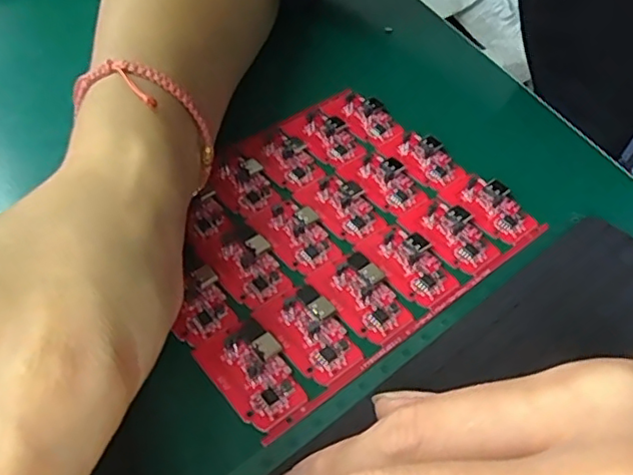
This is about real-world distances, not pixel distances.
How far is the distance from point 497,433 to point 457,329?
0.07 metres

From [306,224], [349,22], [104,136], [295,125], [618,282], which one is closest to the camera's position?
[104,136]

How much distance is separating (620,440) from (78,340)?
3.88 inches

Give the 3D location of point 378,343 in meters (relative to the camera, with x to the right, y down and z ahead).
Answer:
(0.020, 0.034, 0.192)

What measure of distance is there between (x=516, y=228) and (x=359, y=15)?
0.16 meters

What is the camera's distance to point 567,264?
0.672 ft

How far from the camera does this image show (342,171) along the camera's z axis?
0.807 ft

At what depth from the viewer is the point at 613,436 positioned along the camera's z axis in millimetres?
101

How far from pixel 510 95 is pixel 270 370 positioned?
0.21 meters

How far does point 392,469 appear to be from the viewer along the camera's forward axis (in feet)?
0.37

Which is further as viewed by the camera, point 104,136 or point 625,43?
point 625,43

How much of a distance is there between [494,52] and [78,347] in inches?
30.41

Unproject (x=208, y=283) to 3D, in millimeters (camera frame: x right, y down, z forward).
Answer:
(-36, 15, 206)

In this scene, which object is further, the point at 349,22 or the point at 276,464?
the point at 349,22

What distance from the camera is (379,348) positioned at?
0.19 meters

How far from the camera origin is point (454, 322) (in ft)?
0.64

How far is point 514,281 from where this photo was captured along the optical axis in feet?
0.67

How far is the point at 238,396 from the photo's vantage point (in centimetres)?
18.0

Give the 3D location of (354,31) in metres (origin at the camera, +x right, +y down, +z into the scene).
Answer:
(0.020, -0.109, 0.317)

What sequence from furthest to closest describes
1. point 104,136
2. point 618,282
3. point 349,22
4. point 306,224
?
1. point 349,22
2. point 306,224
3. point 618,282
4. point 104,136

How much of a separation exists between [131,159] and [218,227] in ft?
0.23

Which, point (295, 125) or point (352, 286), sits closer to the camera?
point (352, 286)

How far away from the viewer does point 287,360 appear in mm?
188
